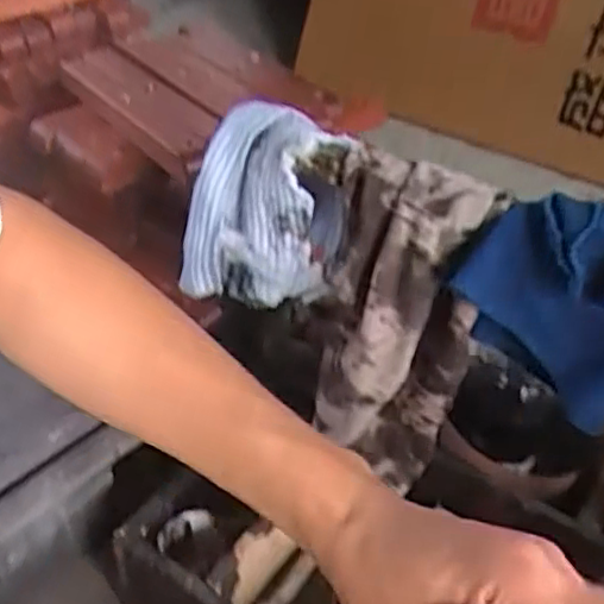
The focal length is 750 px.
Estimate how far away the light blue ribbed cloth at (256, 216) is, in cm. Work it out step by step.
Edges: (285, 106), (251, 306)
Physical size ≈ 14.5 cm
Apparent size = sqrt((285 - 251)^2 + (306 - 106)^2) = 203 px
Distance from the camera = focal length * physical size / apparent size = 750 * 14.5 / 203 = 53.6 cm
